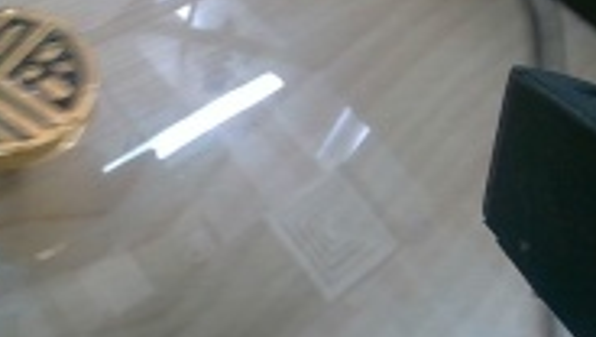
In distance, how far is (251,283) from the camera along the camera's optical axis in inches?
5.95

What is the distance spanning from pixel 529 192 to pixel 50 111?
3.09 inches

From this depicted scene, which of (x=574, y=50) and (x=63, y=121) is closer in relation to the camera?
(x=63, y=121)

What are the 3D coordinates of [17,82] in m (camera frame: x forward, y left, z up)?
(0.122, 0.051, 0.015)

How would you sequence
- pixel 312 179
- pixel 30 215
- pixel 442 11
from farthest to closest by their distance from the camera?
pixel 442 11 → pixel 312 179 → pixel 30 215

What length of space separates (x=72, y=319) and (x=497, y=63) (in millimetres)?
130

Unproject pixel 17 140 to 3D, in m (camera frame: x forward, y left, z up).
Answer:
(0.118, 0.049, 0.005)

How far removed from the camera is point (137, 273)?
0.476 ft

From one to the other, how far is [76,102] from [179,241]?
0.041 m

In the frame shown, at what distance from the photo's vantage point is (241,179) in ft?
0.531

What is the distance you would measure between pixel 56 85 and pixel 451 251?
0.095 m

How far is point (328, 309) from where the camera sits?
0.503 feet

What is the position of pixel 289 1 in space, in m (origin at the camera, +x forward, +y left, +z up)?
(0.193, 0.003, 0.046)

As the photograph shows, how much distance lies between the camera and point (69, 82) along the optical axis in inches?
4.93

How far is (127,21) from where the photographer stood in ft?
0.574

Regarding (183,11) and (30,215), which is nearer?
(30,215)

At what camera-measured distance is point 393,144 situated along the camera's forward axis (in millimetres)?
179

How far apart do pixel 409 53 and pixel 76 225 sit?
0.329 feet

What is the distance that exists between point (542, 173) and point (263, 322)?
7.0cm

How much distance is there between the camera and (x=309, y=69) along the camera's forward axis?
183 mm

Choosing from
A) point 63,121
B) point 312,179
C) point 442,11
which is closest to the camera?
point 63,121

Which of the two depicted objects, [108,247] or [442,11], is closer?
[108,247]

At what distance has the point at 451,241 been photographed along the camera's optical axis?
170 millimetres
